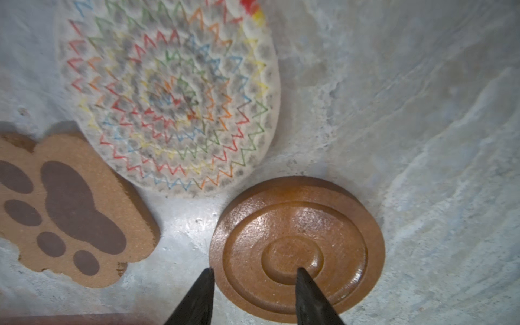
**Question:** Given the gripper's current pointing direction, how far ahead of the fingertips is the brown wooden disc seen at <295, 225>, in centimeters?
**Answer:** 2.3 cm in the pointing direction.

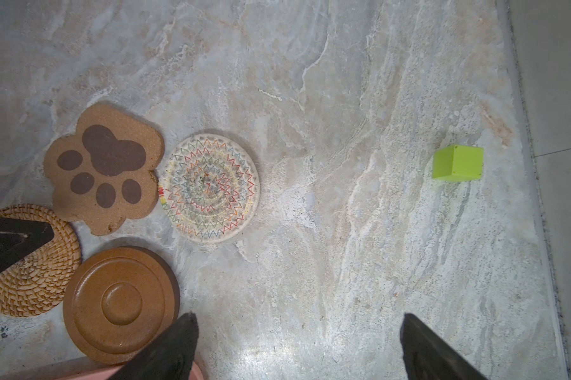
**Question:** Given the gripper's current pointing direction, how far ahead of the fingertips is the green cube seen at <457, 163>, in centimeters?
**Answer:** 14.7 cm in the pointing direction.

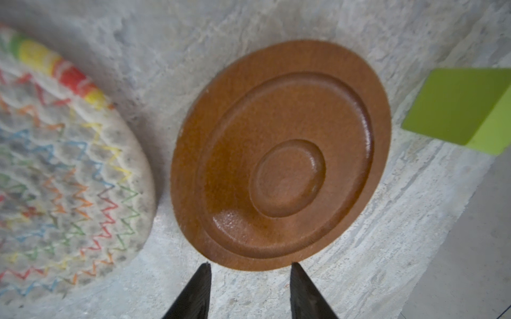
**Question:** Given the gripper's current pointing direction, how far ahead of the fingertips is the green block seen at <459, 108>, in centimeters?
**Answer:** 2.5 cm in the pointing direction.

